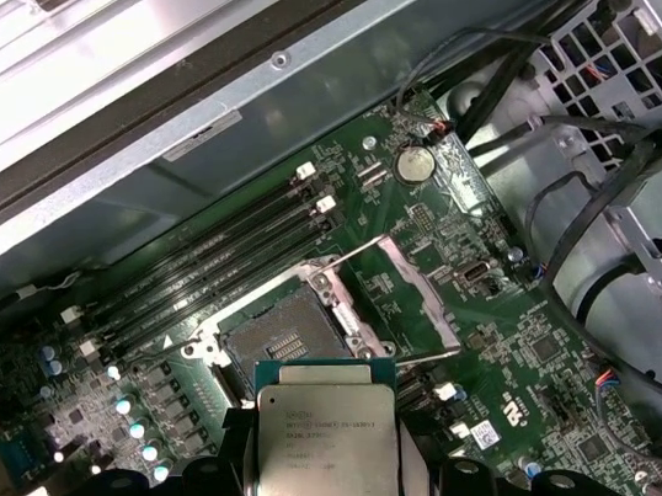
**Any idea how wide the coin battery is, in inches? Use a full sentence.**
From the image, the width of the coin battery is estimated at 0.8 inches.

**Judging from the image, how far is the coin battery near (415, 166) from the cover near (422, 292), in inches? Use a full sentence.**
Going straight from the coin battery to the cover covers 2.7 inches.

